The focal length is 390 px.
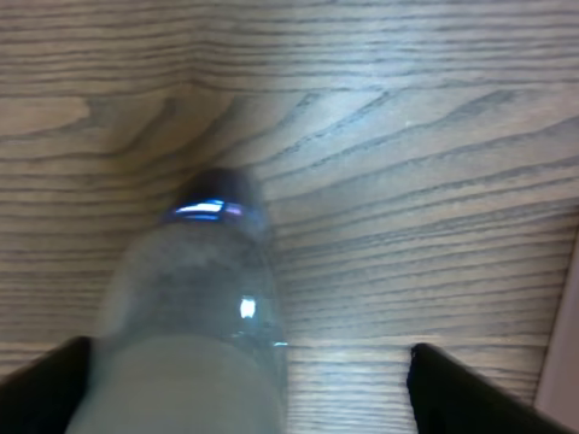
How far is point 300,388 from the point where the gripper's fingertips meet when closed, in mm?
125

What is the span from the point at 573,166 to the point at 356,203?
0.319 ft

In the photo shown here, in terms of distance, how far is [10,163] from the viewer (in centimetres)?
17.0

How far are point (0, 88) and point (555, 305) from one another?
0.917 ft

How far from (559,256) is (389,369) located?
3.83 inches

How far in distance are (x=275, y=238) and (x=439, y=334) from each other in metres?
0.097

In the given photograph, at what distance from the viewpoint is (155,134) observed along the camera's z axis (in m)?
0.171

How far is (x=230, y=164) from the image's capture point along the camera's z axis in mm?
176

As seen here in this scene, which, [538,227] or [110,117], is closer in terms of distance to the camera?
[110,117]

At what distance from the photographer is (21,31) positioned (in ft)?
0.516

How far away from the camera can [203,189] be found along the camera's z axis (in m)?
0.178

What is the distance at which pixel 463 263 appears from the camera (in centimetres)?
19.4

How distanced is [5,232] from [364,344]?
186 millimetres

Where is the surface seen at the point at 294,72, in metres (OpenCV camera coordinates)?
(0.002, -0.062, 0.169)

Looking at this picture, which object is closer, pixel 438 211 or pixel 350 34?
pixel 350 34

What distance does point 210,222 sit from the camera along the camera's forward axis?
18.1 centimetres

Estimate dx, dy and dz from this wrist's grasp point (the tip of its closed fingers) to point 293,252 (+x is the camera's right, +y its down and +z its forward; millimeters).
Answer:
(11, -17, 93)

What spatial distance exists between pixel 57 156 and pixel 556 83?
22.2 centimetres

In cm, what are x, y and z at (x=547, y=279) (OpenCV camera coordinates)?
(12.3, 3.0, 19.8)

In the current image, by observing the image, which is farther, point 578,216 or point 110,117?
point 578,216

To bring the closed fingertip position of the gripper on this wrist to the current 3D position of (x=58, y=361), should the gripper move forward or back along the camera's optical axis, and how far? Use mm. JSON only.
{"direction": "back", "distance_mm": 20}

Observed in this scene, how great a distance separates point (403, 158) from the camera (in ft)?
0.591

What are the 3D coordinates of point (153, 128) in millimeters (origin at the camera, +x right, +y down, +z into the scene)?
(-61, -40, 170)

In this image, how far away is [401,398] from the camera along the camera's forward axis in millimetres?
210

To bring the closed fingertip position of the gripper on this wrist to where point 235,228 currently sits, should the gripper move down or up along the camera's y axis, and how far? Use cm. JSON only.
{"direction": "up", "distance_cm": 2.9}
